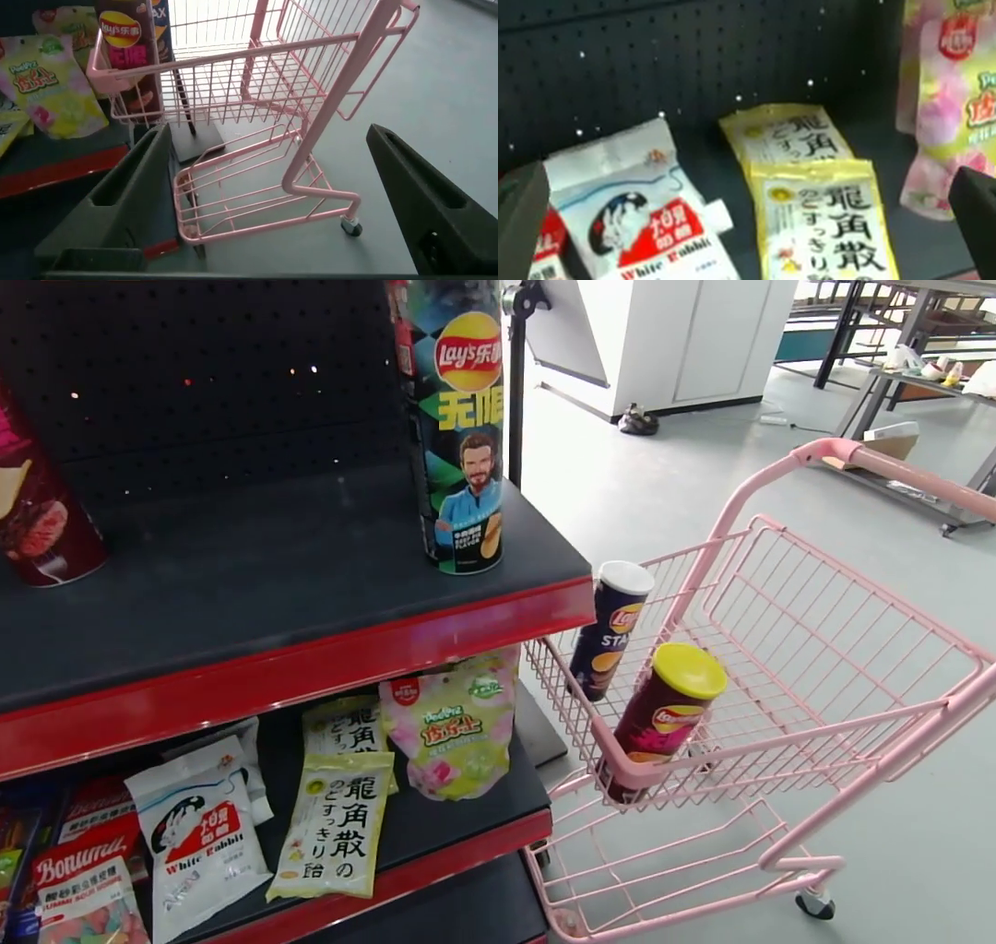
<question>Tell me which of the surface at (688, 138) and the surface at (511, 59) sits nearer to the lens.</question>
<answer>The surface at (511, 59).</answer>
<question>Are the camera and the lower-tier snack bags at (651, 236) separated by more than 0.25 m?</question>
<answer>Yes.</answer>
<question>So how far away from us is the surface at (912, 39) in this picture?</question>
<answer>0.605 m.</answer>
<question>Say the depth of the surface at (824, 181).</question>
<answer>0.555 m.</answer>
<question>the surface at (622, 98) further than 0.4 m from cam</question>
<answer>Yes.</answer>
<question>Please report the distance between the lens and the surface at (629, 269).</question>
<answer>0.436 m.</answer>
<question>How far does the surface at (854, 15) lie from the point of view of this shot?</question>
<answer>0.627 m.</answer>
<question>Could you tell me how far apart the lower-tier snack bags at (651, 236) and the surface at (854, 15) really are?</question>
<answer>0.350 m.</answer>
